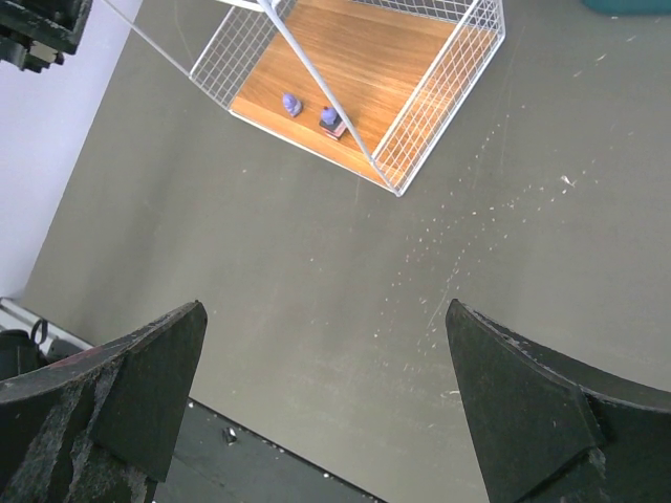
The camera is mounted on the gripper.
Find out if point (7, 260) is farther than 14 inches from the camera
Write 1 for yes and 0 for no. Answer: 1
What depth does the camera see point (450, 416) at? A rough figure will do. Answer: 0.35 meters
